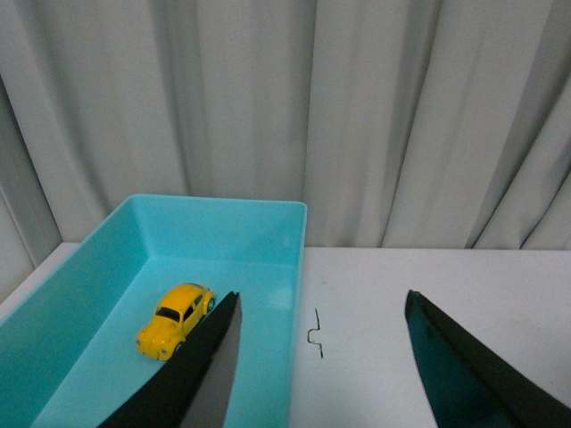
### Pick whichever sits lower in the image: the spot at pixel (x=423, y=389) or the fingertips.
The spot at pixel (x=423, y=389)

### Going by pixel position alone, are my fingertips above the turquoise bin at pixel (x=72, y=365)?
Yep

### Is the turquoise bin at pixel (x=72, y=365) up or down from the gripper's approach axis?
Down

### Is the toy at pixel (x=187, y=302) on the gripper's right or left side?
Left

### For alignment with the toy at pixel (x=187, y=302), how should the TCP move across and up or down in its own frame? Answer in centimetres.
Left by 11.6 cm / down by 20.7 cm

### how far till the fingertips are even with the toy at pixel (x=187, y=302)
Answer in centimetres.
21.7 cm

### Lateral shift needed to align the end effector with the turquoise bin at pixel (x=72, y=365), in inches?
Left by 8.9 in

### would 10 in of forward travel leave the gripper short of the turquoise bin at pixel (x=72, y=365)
Nope

